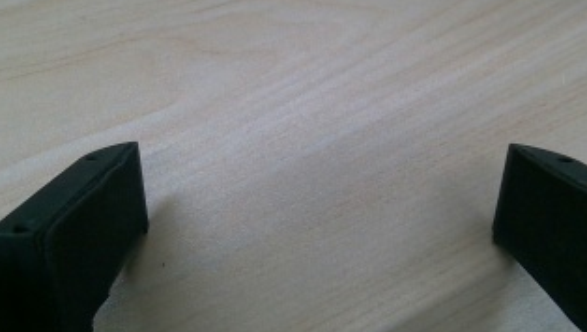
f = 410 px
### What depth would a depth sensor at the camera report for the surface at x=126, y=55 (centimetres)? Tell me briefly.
Depth: 12.5 cm.

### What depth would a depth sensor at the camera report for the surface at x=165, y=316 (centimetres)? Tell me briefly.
Depth: 9.7 cm.

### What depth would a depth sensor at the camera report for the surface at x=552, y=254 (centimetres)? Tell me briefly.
Depth: 7.8 cm.

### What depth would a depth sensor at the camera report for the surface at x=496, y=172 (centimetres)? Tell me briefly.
Depth: 11.3 cm.

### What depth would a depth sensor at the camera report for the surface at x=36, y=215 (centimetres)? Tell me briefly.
Depth: 6.2 cm.

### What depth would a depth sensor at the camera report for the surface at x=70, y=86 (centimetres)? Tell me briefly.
Depth: 12.0 cm.

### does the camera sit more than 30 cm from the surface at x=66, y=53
no

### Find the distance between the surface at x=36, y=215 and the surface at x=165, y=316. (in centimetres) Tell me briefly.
Best guess: 4.6 cm.

